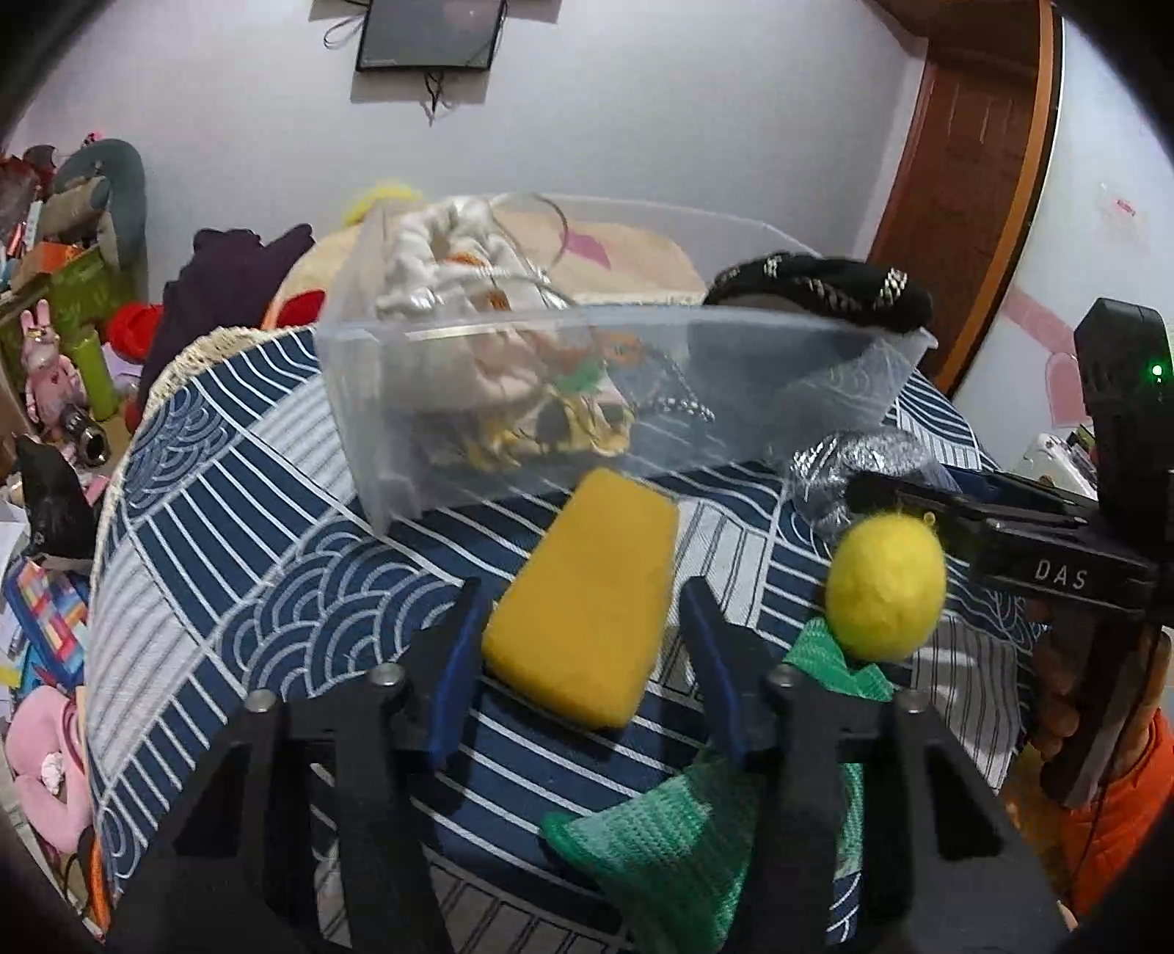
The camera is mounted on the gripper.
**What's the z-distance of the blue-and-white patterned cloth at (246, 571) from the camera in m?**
It's roughly 0.121 m from the lens.

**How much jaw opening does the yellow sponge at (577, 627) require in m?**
0.036 m wide.

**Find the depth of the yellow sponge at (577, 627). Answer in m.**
Approximately 0.098 m.

